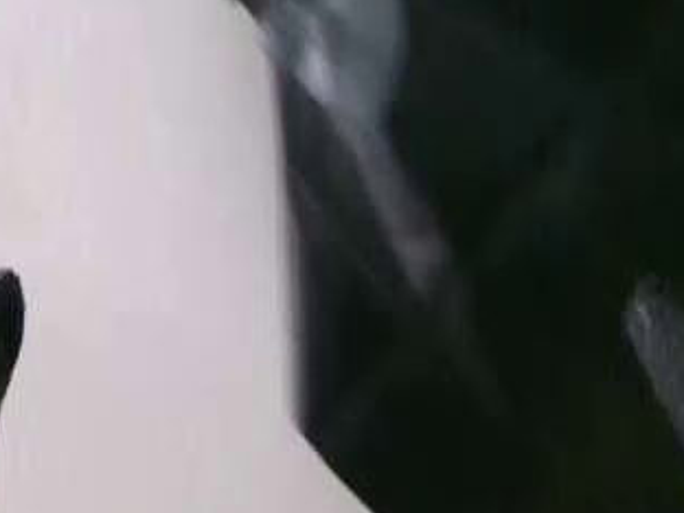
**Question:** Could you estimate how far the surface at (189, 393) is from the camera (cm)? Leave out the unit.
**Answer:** 50.0

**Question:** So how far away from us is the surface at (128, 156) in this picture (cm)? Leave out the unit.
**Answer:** 43.3

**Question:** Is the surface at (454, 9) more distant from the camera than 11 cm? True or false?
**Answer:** True

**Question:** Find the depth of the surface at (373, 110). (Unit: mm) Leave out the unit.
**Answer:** 304

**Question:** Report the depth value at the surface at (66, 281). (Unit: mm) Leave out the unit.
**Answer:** 491

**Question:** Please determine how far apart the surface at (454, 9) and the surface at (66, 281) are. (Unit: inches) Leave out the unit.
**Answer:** 13.0

